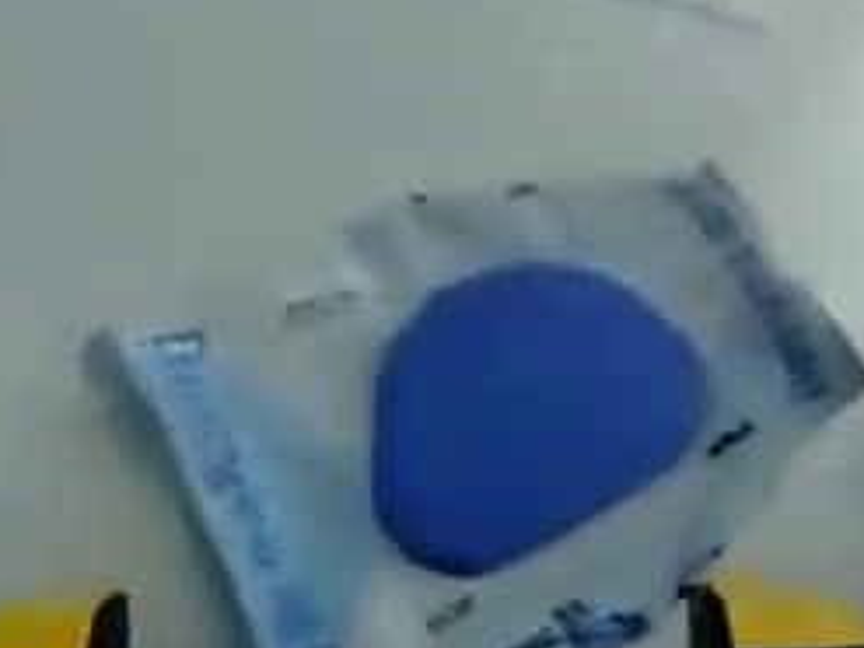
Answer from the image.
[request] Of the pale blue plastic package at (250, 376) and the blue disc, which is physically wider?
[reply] The pale blue plastic package
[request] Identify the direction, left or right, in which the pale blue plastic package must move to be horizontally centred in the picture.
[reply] Right
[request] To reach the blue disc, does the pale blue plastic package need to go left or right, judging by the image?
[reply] Right
